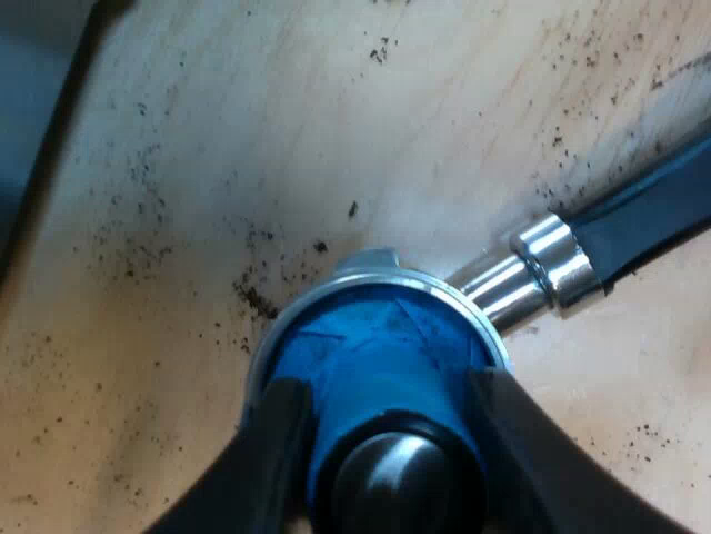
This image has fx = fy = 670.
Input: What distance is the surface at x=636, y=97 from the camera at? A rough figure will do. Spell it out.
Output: seven inches
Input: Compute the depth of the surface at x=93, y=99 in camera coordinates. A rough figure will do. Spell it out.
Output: six inches
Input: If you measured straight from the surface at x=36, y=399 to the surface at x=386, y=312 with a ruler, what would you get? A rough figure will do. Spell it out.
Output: four inches
